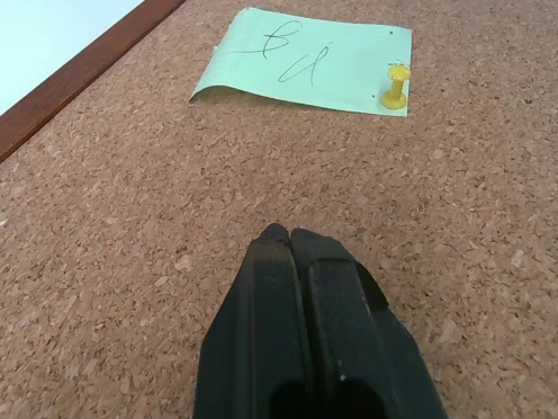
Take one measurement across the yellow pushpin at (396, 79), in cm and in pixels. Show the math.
Real size ≈ 1.3 cm
Edge pixels: (393, 108), (398, 64)
Size in the image = √((398 − 393)² + (108 − 64)²) = 44 px
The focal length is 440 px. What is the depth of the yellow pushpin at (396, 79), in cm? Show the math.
Distance = focal length × real size / size in the image = 440 × 1.3 / 44 = 13.0 cm
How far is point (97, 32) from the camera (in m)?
0.211
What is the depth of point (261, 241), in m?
0.096
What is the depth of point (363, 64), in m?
0.151
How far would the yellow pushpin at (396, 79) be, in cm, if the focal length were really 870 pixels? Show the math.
Distance = focal length × real size / size in the image = 870 × 1.3 / 44 = 25.7 cm
